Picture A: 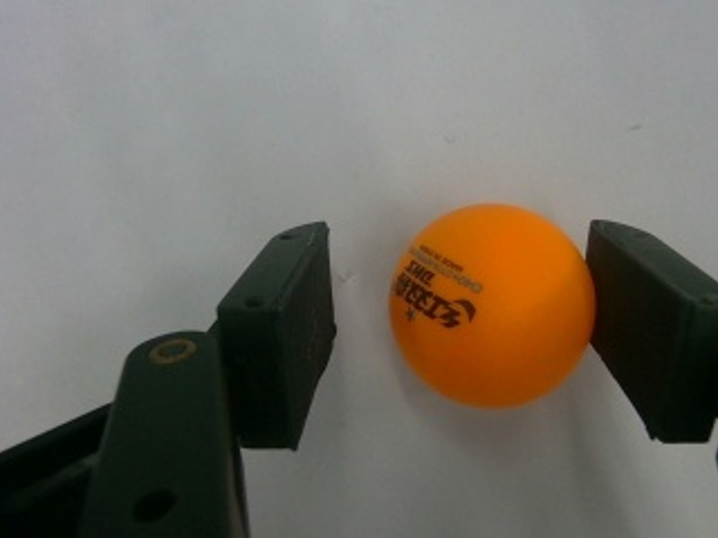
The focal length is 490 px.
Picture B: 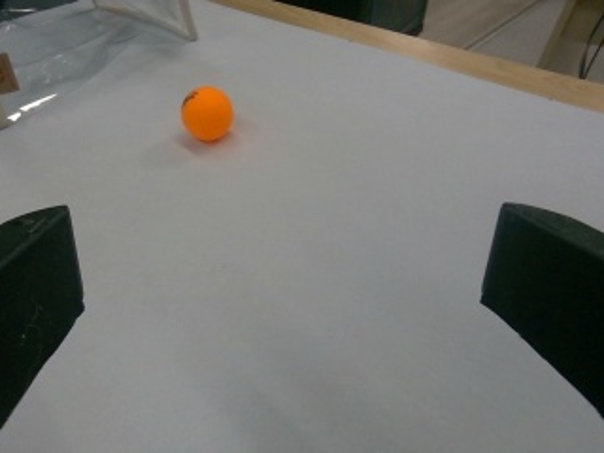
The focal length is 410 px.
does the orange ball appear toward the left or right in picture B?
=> left
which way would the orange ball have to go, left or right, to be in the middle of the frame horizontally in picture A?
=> left
